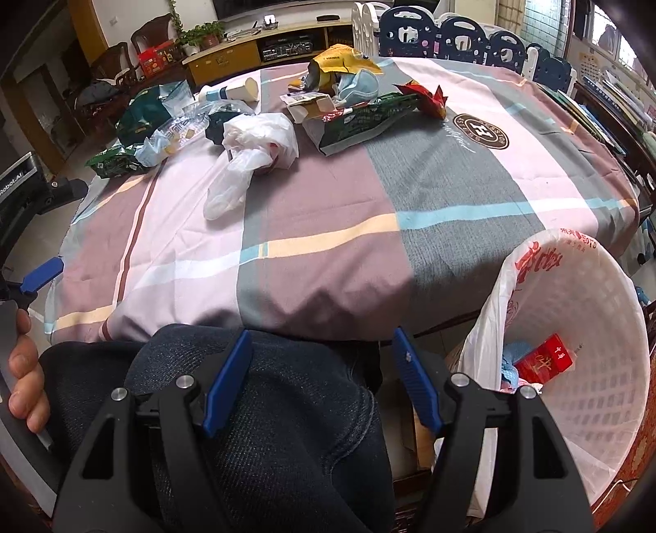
Question: Which object lies further away from the lens, the point at 486,147 or the point at 247,280? Reply in plain English.
Answer: It's the point at 486,147.

Question: Depth-wise, which is further back, the point at 533,323 or the point at 479,260? Reply in plain English.
Answer: The point at 533,323 is further away.

Question: Could you estimate how far the point at 342,283 is from the camera in inches? Reply in plain English.
Answer: Depth: 6.6 inches.

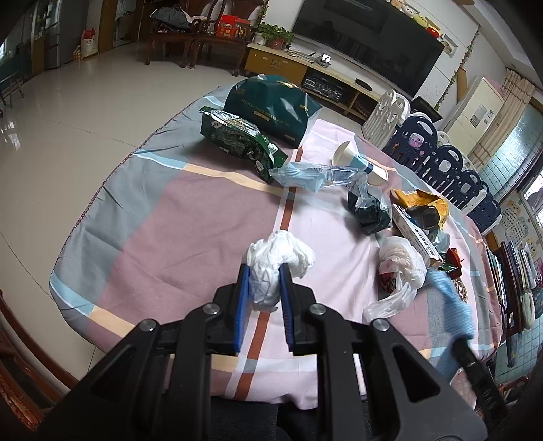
Question: Which object lies further away from the lens, the point at 200,379 or the point at 129,165? Reply in plain English.
Answer: It's the point at 129,165.

Question: Depth-wise, which is further back, the point at 227,67 or the point at 122,75? Reply in plain English.
Answer: The point at 227,67 is further away.

Question: Could you estimate how far the point at 169,80 is from the camera in inches? Reply in plain English.
Answer: Depth: 59.0 inches.

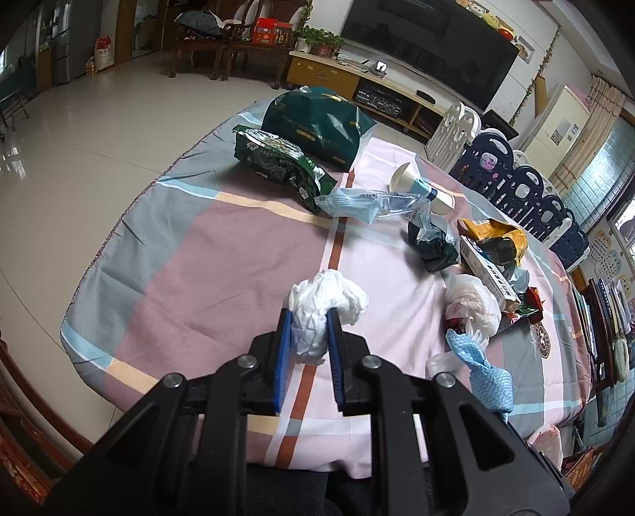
Question: Which object lies further away from the lens, the point at 360,98 or the point at 328,139? Reply in plain English.
Answer: It's the point at 360,98.

Question: Depth-wise, which is further back, the point at 321,156 or the point at 491,183? Reply in plain English.
Answer: The point at 491,183 is further away.

Question: Could you estimate how far the point at 105,294 is from the camera in inches? Reply in plain English.
Answer: Depth: 5.9 inches.

